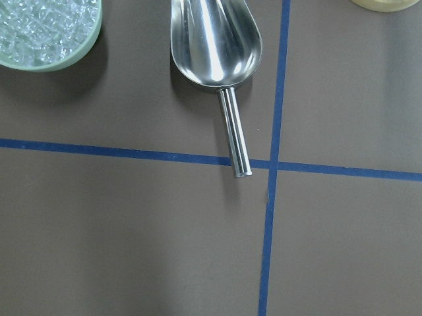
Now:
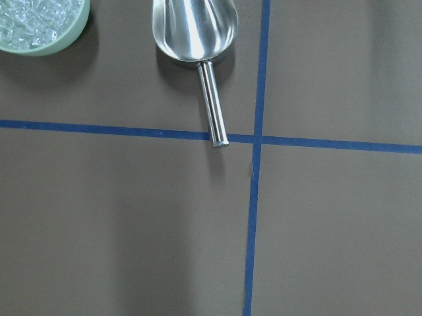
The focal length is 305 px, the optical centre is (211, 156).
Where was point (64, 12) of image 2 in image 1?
[73, 25]
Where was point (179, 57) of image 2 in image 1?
[199, 81]
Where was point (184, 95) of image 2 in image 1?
[200, 118]
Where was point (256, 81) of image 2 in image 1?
[274, 106]
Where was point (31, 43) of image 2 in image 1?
[36, 58]
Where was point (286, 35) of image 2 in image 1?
[304, 59]
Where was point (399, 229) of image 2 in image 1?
[408, 255]
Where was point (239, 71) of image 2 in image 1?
[256, 94]
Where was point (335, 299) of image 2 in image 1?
out of view
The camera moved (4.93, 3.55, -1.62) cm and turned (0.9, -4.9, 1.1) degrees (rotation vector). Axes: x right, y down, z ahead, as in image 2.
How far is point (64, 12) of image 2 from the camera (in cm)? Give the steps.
Same point in image 1: (73, 25)
Lens distortion: small
Corrected for the turn = (73, 25) rotated by (-0.9, 4.9, -1.1) degrees = (102, 37)
Parallax in x = 102 - 64 = 38 px
Pixels from centre = 102 - 211 = -109 px
Depth = (focal length * move right - pixels from centre * move ahead) / parallax = (305 * 4.93 - (-109) * (-1.62)) / 38 = (1503.65 - 176.58) / 38 = 1327.07 / 38 = 34.9 cm
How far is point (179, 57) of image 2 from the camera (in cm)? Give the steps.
Same point in image 1: (199, 81)
Lens distortion: small
Corrected for the turn = (199, 81) rotated by (-0.9, 4.9, -1.1) degrees = (224, 86)
Parallax in x = 224 - 179 = 45 px
Pixels from centre = 224 - 211 = 13 px
Depth = (focal length * move right - pixels from centre * move ahead) / parallax = (305 * 4.93 - 13 * (-1.62)) / 45 = (1503.65 - (-21.06)) / 45 = 1524.71 / 45 = 33.9 cm
